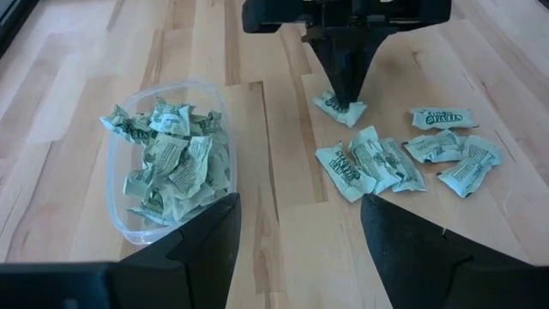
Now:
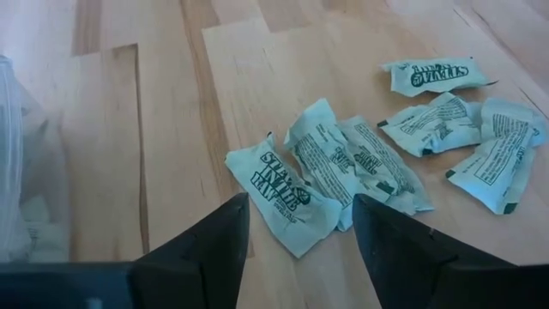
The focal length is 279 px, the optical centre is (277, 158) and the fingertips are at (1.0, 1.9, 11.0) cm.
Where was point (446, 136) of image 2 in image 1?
[440, 153]
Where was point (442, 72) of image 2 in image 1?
[446, 117]
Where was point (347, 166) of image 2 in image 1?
[381, 162]
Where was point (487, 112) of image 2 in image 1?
[467, 143]
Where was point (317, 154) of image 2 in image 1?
[366, 155]
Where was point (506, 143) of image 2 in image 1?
[472, 160]
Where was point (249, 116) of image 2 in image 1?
[328, 130]
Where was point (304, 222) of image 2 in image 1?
[356, 187]
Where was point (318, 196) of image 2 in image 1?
[364, 176]
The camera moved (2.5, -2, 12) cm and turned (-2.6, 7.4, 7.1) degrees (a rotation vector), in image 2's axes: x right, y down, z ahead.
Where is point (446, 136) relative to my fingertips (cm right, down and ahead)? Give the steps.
Same point in image 1: (440, 153)
Lens distortion: small
Without the rotation = (440, 153) rotated by (2.6, -7.4, -7.1) degrees = (393, 124)
Disparity in x = 393 - 446 = -53 px
Pixels from centre = 393 - 277 = 116 px
Depth = (focal length * move right - pixels from centre * move ahead) / disparity = (279 * 2.5 - 116 * 12) / (-53) = (697.5 - 1392) / (-53) = -694.5 / (-53) = 13.1 cm
Right of the camera = (x - centre x) * depth / focal length = (446 - 277) * 13.1 / 279 = 7.9 cm
Down from the camera = (y - centre y) * depth / focal length = (136 - 158) * 13.1 / 279 = -1.0 cm
Offset = (right, down, depth) - fingertips = (7.9, -1.0, 13.1) - (1.0, 1.9, 11.0) = (6.9, -2.9, 2.1) cm
Between the fingers? no
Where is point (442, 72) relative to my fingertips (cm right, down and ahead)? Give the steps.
Same point in image 1: (446, 117)
Lens distortion: small
Without the rotation = (446, 117) rotated by (2.6, -7.4, -7.1) degrees = (395, 90)
Disparity in x = 395 - 442 = -47 px
Pixels from centre = 395 - 277 = 118 px
Depth = (focal length * move right - pixels from centre * move ahead) / disparity = (279 * 2.5 - 118 * 12) / (-47) = (697.5 - 1416) / (-47) = -718.5 / (-47) = 15.3 cm
Right of the camera = (x - centre x) * depth / focal length = (442 - 277) * 15.3 / 279 = 9.0 cm
Down from the camera = (y - centre y) * depth / focal length = (72 - 158) * 15.3 / 279 = -4.7 cm
Offset = (right, down, depth) - fingertips = (9.0, -4.7, 15.3) - (1.0, 1.9, 11.0) = (8.0, -6.6, 4.3) cm
Between the fingers? no
